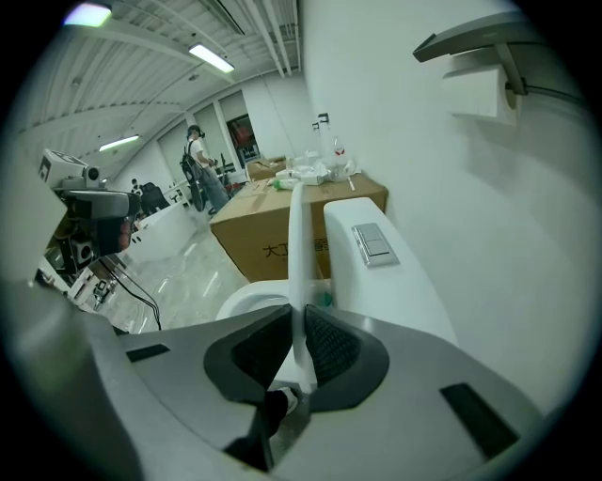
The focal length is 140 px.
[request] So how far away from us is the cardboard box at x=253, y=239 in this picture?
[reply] 66.2 centimeters
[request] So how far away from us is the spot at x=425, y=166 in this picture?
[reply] 26.4 centimeters
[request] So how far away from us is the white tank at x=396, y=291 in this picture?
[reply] 13.7 centimeters
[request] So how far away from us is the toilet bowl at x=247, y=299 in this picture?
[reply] 54.4 centimeters
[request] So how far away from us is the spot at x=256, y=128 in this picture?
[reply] 296.7 centimeters
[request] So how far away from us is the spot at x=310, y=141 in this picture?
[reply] 312.7 centimeters
